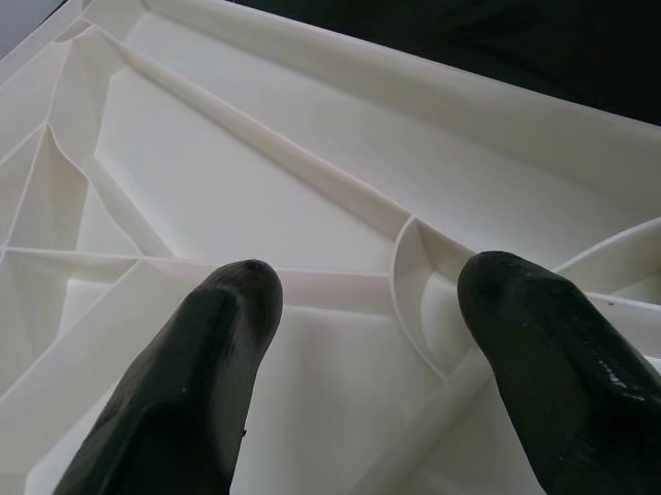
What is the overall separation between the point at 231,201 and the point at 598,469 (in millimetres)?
147

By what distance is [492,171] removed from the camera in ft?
0.41

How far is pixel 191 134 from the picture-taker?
0.20 m

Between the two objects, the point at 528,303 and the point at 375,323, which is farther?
the point at 375,323

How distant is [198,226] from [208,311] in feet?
0.36

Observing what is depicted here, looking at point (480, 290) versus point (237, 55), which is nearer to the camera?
point (480, 290)

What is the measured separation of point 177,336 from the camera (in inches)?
2.53

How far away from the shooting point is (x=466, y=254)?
11.6 cm

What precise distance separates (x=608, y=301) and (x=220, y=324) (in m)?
0.09

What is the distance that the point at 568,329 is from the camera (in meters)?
0.06

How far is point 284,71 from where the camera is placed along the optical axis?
19.0cm

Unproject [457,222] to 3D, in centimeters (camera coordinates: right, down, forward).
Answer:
(3.6, -0.7, 12.5)

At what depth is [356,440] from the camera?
4.18 inches

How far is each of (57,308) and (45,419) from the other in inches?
1.78

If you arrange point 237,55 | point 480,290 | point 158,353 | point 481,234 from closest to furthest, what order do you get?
point 158,353
point 480,290
point 481,234
point 237,55

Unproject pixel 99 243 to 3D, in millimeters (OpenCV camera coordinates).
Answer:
(-104, -1, 182)

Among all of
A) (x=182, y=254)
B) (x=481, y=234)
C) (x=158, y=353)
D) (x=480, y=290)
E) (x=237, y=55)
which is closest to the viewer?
(x=158, y=353)

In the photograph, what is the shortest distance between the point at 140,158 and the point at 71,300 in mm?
80

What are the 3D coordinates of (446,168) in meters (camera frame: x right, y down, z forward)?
(0.035, -0.025, 0.133)

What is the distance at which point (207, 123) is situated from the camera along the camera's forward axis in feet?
0.67

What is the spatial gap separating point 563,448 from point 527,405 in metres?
0.01

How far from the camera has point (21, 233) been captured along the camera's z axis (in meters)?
0.18

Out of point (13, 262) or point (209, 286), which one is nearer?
point (209, 286)
